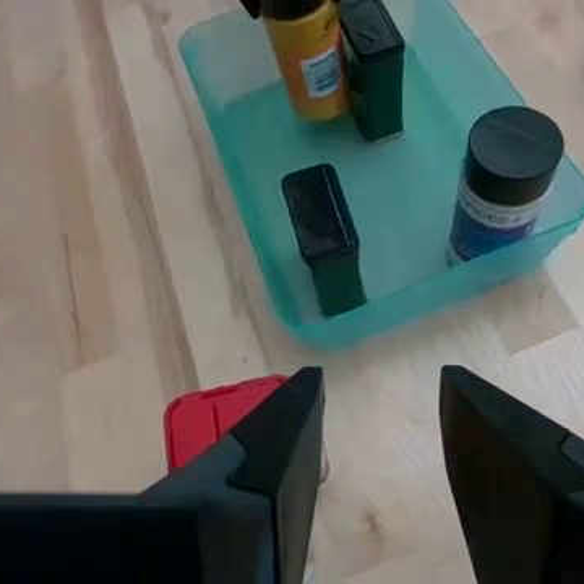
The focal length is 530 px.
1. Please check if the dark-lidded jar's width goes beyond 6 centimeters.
no
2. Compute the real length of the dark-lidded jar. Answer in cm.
Judging from the image, the dark-lidded jar is about 7.6 centimeters long.
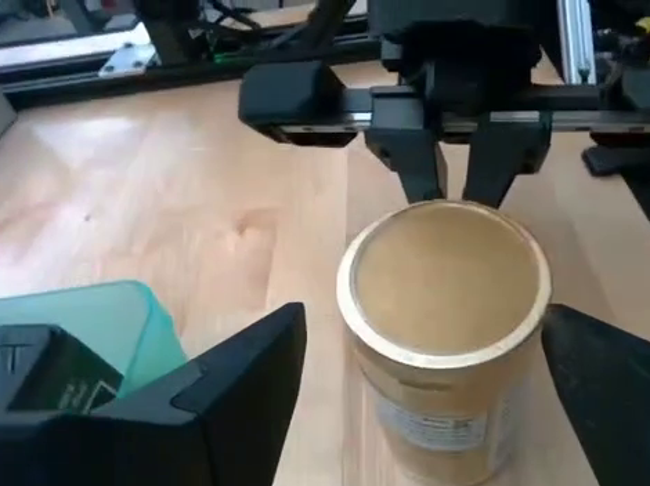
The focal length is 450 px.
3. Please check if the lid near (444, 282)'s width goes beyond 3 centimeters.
yes
